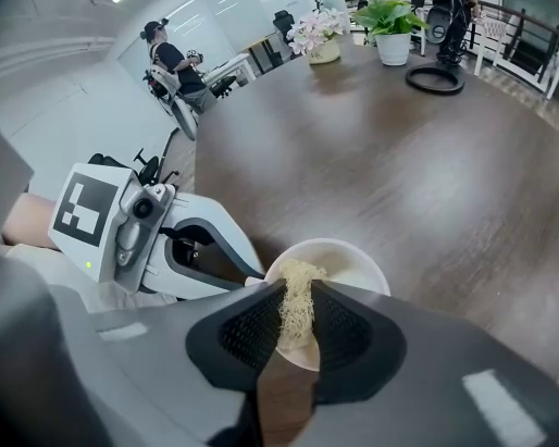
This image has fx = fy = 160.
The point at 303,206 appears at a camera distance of 0.231 m.
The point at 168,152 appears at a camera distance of 3.408 m.
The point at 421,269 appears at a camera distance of 0.135 m.
